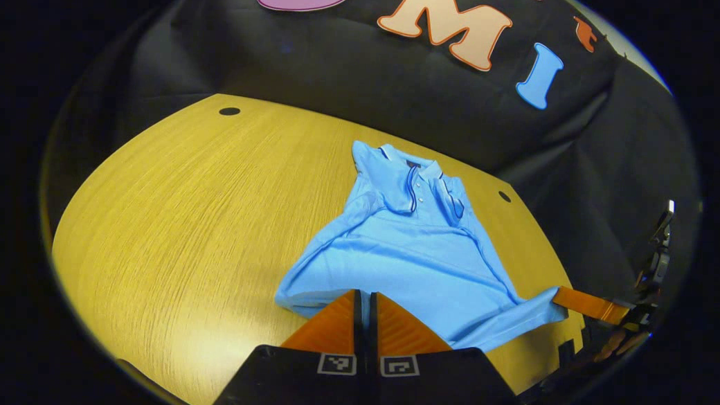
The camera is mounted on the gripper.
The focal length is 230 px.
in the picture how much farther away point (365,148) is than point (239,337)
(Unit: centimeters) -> Point (365,148) sits 31.3 centimeters further back.
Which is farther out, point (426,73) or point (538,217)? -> Point (538,217), by depth.
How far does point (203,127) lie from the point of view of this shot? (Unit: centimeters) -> Roughly 35.8 centimeters from the viewpoint.
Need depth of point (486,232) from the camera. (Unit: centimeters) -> The depth is 35.9 centimeters.
